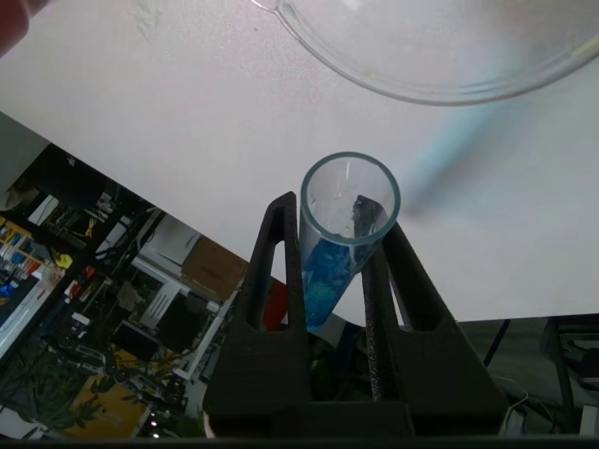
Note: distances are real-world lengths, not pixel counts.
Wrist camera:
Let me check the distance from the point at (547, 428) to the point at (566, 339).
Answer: Estimated: 3410 millimetres.
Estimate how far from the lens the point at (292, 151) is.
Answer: I'd estimate 242 millimetres.
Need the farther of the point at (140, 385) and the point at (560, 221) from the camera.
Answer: It's the point at (140, 385).
